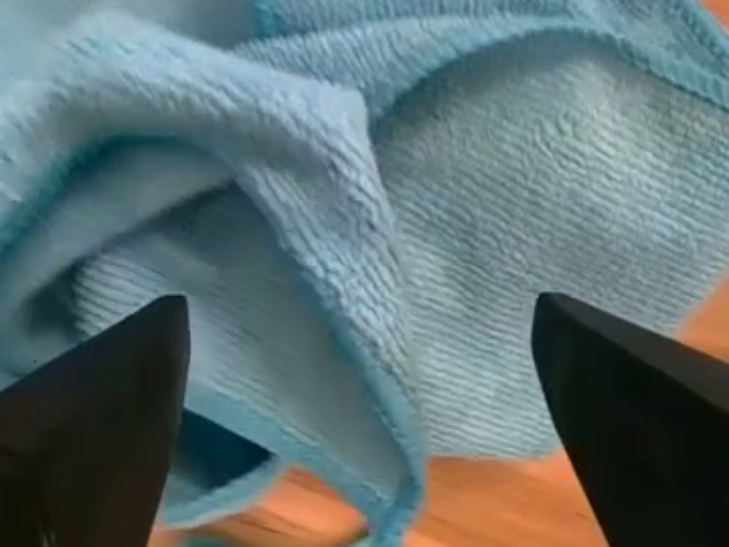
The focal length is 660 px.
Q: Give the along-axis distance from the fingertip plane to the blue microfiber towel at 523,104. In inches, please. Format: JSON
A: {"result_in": 2.3}
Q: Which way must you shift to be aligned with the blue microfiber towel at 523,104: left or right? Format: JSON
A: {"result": "right"}
